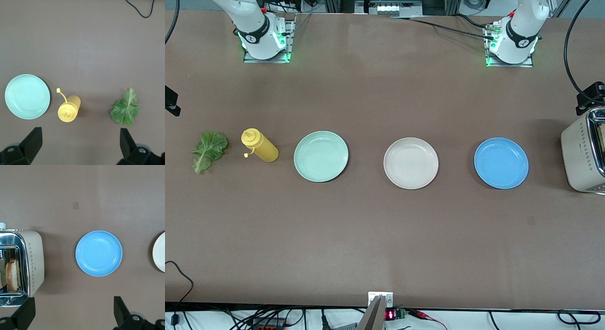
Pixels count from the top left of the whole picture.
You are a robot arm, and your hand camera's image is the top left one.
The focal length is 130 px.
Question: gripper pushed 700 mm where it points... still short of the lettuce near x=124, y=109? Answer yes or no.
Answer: No.

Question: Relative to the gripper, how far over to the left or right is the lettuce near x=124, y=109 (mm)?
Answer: right: 161

